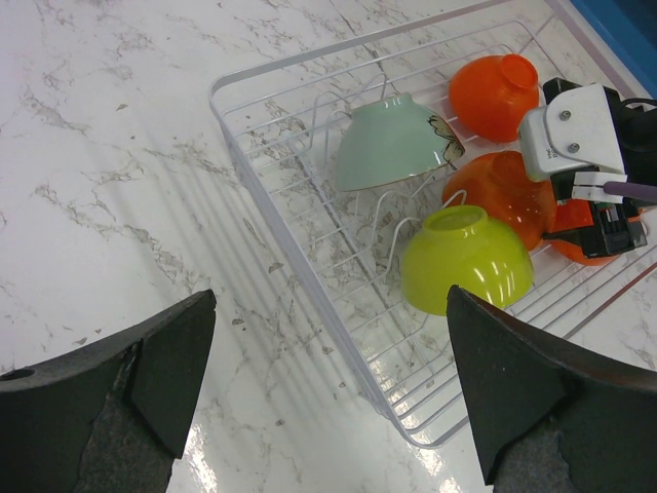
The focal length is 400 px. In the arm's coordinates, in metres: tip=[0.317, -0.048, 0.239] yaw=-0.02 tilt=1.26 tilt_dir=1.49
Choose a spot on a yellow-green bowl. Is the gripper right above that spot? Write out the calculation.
Yellow-green bowl: pixel (464, 249)
Going straight down, the gripper lands at: (285, 362)
Offset right in the image ≈ 0.127 m
Offset up in the image ≈ 0.076 m
Image right, in the arm's axes = (cos(yaw), sin(yaw)) = (cos(-0.02), sin(-0.02)) = (1.000, -0.020)
Image up, in the arm's axes = (-sin(yaw), cos(yaw)) = (0.020, 1.000)
Move = offset right × image right + offset up × image up = 0.127 × (1.000, -0.020) + 0.076 × (0.020, 1.000) = (0.129, 0.073) m
Target = tip + move = (0.317, -0.048) + (0.129, 0.073) = (0.446, 0.025) m
Distance to move = √(0.129² + 0.073²) = 0.148 m
Lined up (within 0.02 m)? 0.148 ≥ 0.02, so no
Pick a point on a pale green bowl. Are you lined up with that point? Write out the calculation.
Pale green bowl: pixel (395, 139)
Going straight down, the gripper lands at: (285, 362)
Offset right in the image ≈ 0.073 m
Offset up in the image ≈ 0.161 m
Image right, in the arm's axes = (cos(yaw), sin(yaw)) = (cos(-0.02), sin(-0.02)) = (1.000, -0.020)
Image up, in the arm's axes = (-sin(yaw), cos(yaw)) = (0.020, 1.000)
Move = offset right × image right + offset up × image up = 0.073 × (1.000, -0.020) + 0.161 × (0.020, 1.000) = (0.076, 0.160) m
Target = tip + move = (0.317, -0.048) + (0.076, 0.160) = (0.393, 0.112) m
Distance to move = √(0.076² + 0.160²) = 0.177 m
Lined up (within 0.02 m)? 0.177 ≥ 0.02, so no
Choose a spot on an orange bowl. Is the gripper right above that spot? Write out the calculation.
Orange bowl: pixel (496, 182)
Going straight down, the gripper lands at: (285, 362)
Offset right in the image ≈ 0.186 m
Offset up in the image ≈ 0.159 m
Image right, in the arm's axes = (cos(yaw), sin(yaw)) = (cos(-0.02), sin(-0.02)) = (1.000, -0.020)
Image up, in the arm's axes = (-sin(yaw), cos(yaw)) = (0.020, 1.000)
Move = offset right × image right + offset up × image up = 0.186 × (1.000, -0.020) + 0.159 × (0.020, 1.000) = (0.189, 0.155) m
Target = tip + move = (0.317, -0.048) + (0.189, 0.155) = (0.506, 0.107) m
Distance to move = √(0.189² + 0.155²) = 0.244 m
Lined up (within 0.02 m)? 0.244 ≥ 0.02, so no
